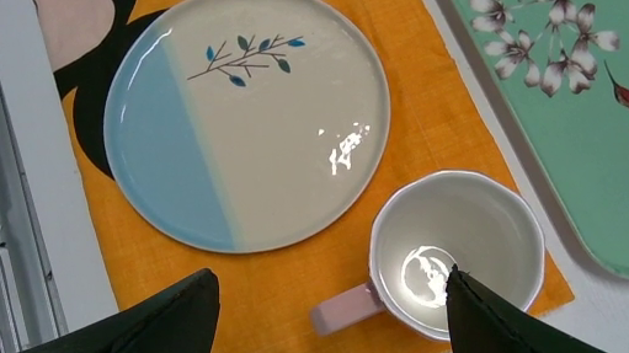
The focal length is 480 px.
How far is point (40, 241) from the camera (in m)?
0.351
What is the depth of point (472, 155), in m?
0.346
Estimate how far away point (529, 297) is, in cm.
22.1
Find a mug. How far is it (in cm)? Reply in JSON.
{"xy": [457, 252], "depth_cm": 29.7}
